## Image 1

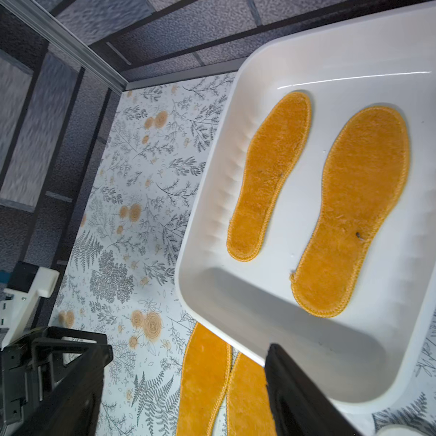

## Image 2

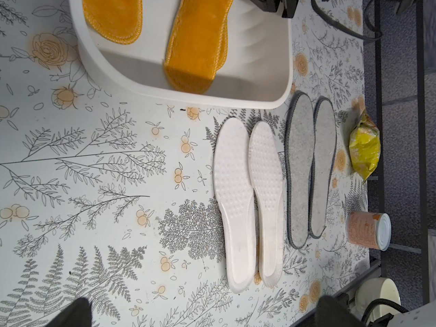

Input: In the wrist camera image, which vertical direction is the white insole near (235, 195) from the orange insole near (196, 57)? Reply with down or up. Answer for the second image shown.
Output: down
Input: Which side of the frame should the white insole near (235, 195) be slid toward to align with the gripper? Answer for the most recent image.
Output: left
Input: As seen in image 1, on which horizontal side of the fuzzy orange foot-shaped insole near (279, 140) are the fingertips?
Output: left
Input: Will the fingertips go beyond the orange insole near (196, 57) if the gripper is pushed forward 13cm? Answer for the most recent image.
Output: No.
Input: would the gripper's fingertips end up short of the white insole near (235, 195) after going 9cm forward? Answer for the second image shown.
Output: Yes.
